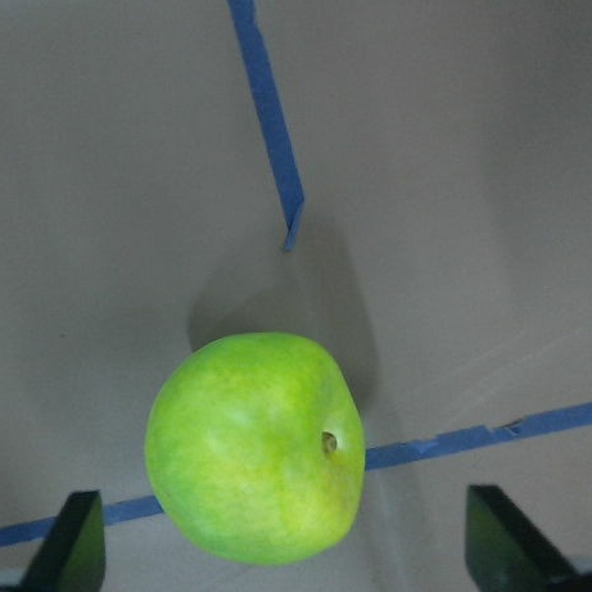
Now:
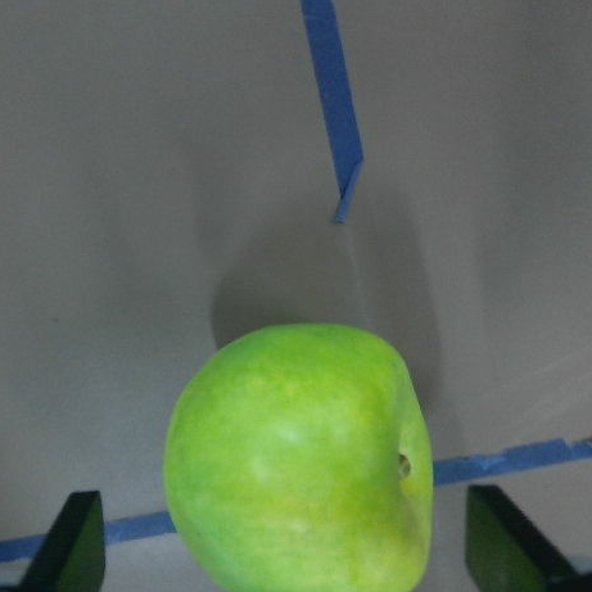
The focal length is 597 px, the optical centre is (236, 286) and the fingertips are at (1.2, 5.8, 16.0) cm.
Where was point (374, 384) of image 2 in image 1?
[299, 377]
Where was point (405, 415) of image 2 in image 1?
[332, 402]
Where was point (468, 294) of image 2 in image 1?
[392, 308]
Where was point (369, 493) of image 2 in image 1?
[293, 457]
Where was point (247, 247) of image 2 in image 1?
[215, 273]
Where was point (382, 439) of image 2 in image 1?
[304, 418]
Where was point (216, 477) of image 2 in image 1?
[180, 449]
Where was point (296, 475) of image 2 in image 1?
[237, 445]
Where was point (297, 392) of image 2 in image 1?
[239, 383]
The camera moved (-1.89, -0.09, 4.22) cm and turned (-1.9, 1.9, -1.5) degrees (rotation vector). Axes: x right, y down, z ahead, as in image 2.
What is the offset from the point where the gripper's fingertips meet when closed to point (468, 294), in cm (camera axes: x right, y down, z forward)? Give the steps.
Match in image 1: (392, 308)
Lens distortion: small
Without the rotation = (392, 308) rotated by (1.9, -1.9, 1.5) degrees = (371, 292)
Parallax in x = 371 - 468 = -97 px
Pixels from centre = 371 - 236 = 135 px
Depth = (focal length * move right - pixels from centre * move ahead) / parallax = (597 * (-1.89) - 135 * 4.22) / (-97) = (-1128.33 - 569.7) / (-97) = -1698.03 / (-97) = 17.5 cm
Right of the camera = (x - centre x) * depth / focal length = (468 - 236) * 17.5 / 597 = 6.8 cm
Down from the camera = (y - centre y) * depth / focal length = (294 - 286) * 17.5 / 597 = 0.2 cm
From the fingertips = (right, down, depth) - fingertips = (6.8, 0.2, 17.5) - (1.2, 5.8, 16.0) = (5.6, -5.6, 1.5) cm
Between the fingers? no
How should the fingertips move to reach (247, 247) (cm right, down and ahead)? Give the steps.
Match in image 1: (215, 273)
Lens distortion: small
Without the rotation = (215, 273) rotated by (1.9, -1.9, 1.5) degrees = (196, 252)
Parallax in x = 196 - 247 = -51 px
Pixels from centre = 196 - 236 = -40 px
Depth = (focal length * move right - pixels from centre * move ahead) / parallax = (597 * (-1.89) - (-40) * 4.22) / (-51) = (-1128.33 - (-168.8)) / (-51) = -959.53 / (-51) = 18.8 cm
Right of the camera = (x - centre x) * depth / focal length = (247 - 236) * 18.8 / 597 = 0.3 cm
Down from the camera = (y - centre y) * depth / focal length = (247 - 286) * 18.8 / 597 = -1.2 cm
From the fingertips = (right, down, depth) - fingertips = (0.3, -1.2, 18.8) - (1.2, 5.8, 16.0) = (-0.9, -7.0, 2.8) cm
Between the fingers? no
